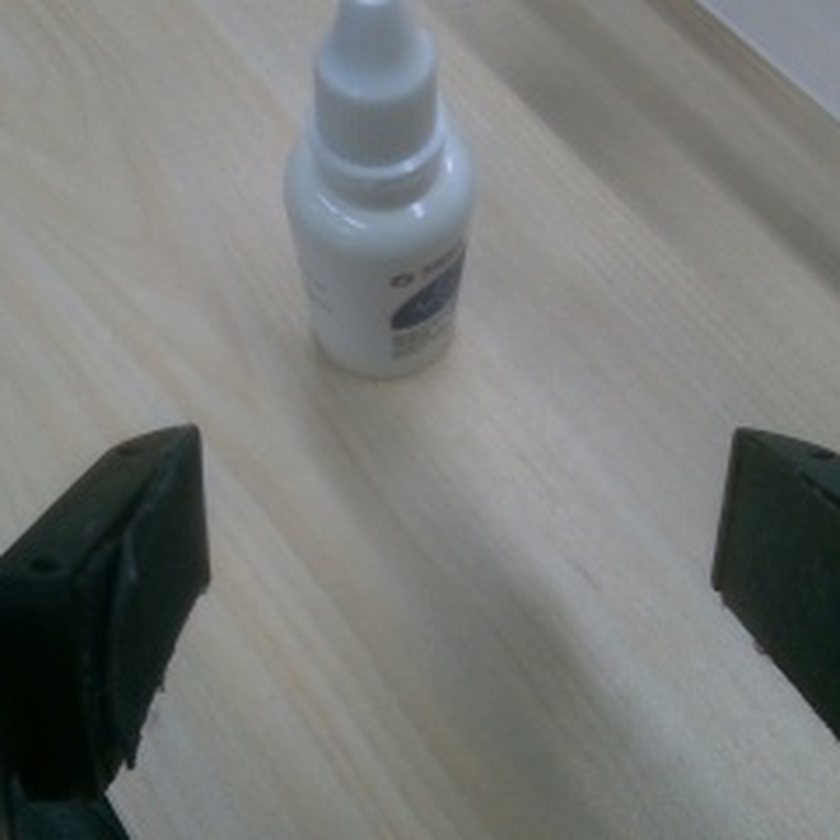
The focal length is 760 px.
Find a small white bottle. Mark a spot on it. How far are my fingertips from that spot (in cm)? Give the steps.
Where the fingertips would meet: pixel (450, 463), depth ≈ 11.2 cm
Small white bottle: pixel (379, 180), depth ≈ 10.7 cm
Ahead = object depth - fingertip depth = 10.7 - 11.2 = -0.5 cm
Right of the fingertips ≈ -1.0 cm
Down from the fingertips ≈ -4.0 cm
Straight-line distance = sqrt(ahead^2 + right^2 + down^2) = sqrt((-0.5)^2 + (-1.0)^2 + (-4.0)^2) = 4.2 cm
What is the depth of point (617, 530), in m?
0.150
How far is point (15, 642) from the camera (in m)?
0.064
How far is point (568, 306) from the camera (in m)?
0.166
